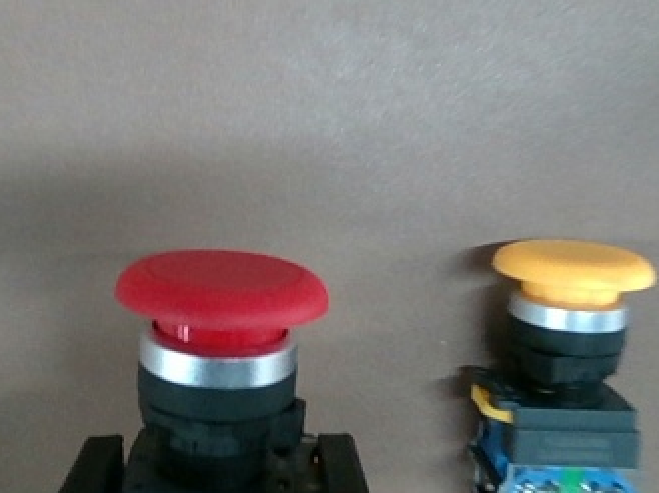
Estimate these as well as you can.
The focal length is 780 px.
[request] Which is further into the scene, pixel (654, 450) or the red cap?
[reply] pixel (654, 450)
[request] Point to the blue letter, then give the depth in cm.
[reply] not in view
[request] Determine the distance from pixel (222, 378) to pixel (156, 422). In cm, please. Number only.
[reply] 1.6
[request] Check whether the distance from the camera to pixel (558, 148) exceeds 9 cm.
[reply] yes
